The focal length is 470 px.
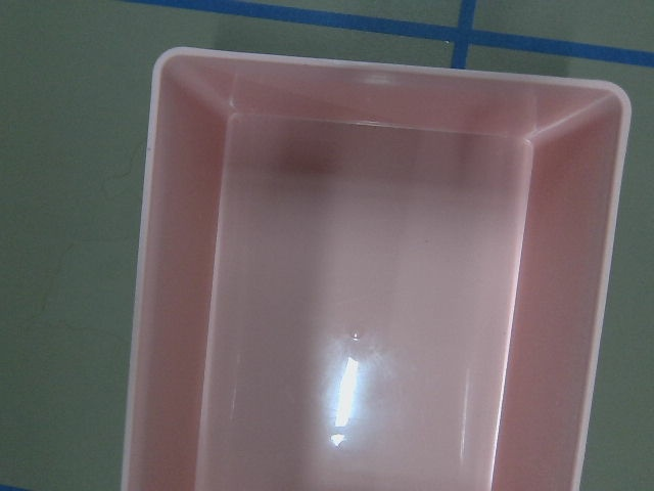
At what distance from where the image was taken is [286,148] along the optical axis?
0.34 meters

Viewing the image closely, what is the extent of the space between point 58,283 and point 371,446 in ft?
0.88

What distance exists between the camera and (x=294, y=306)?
35.0 cm

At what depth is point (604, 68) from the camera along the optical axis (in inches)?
12.92

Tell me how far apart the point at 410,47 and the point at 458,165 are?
0.09 meters

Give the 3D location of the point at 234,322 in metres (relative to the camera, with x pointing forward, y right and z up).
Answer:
(0.353, -0.070, -0.059)

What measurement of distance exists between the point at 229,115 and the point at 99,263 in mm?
151

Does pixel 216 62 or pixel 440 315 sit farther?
pixel 440 315

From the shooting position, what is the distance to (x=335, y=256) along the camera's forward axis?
34.6 centimetres

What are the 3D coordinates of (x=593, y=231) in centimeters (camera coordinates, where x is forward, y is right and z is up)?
(25.0, 14.0, 0.7)

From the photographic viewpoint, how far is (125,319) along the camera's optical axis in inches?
14.29

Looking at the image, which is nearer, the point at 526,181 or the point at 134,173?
the point at 526,181

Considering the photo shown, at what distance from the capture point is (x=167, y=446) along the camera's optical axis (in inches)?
12.02

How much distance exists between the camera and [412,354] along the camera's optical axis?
346mm

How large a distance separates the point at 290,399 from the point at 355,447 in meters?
0.06

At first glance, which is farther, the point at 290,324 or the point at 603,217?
the point at 290,324

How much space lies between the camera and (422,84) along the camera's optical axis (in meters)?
0.25

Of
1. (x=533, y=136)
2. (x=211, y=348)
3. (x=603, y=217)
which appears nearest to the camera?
(x=603, y=217)

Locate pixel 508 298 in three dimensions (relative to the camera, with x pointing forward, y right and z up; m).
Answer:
(0.339, 0.129, -0.039)

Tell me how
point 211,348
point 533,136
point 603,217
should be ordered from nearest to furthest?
point 603,217 → point 533,136 → point 211,348

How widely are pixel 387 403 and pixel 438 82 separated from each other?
8.92 inches

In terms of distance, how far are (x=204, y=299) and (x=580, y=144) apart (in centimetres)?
26.2

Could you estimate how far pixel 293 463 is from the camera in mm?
357
